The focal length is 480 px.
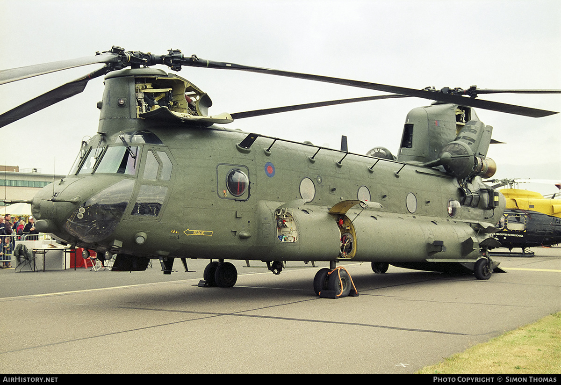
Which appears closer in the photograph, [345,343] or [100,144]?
[345,343]

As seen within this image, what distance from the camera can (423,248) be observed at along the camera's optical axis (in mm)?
13562

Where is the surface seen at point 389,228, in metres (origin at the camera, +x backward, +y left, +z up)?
(-12.67, -2.90, -0.94)

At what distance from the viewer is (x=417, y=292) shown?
1212cm

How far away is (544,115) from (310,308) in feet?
26.0

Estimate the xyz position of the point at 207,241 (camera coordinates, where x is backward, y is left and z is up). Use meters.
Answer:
(-9.69, 1.48, -1.00)

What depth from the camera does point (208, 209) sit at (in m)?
9.77

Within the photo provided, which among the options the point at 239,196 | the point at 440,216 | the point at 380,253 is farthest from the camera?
the point at 440,216

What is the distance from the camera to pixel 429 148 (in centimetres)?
1697

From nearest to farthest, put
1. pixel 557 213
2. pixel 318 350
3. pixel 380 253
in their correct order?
pixel 318 350 → pixel 380 253 → pixel 557 213

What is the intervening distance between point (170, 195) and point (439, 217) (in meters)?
9.54

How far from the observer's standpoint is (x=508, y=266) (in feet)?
64.5

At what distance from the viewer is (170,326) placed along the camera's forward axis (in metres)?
7.55

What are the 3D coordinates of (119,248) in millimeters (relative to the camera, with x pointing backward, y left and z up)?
(-8914, 3005, -1047)

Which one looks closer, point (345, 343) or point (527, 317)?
point (345, 343)

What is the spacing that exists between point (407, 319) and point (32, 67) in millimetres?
7020

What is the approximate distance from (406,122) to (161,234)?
37.5ft

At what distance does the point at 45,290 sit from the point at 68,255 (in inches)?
312

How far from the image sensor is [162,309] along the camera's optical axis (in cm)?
916

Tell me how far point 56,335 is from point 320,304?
5053 mm

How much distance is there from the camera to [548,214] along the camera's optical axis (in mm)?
26797

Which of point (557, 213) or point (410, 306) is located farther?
point (557, 213)

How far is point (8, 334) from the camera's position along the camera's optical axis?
6945 millimetres
